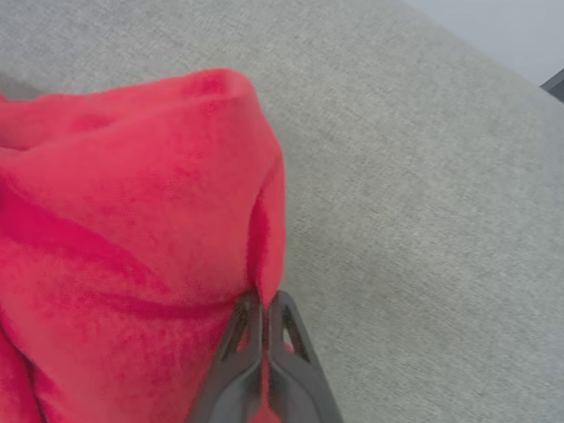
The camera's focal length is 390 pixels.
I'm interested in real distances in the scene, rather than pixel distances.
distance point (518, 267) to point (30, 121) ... 0.261 m
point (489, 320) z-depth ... 0.210 m
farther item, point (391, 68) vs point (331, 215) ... point (391, 68)
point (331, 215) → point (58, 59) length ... 0.169 m
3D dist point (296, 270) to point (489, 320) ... 0.111 m
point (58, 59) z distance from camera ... 0.212 m
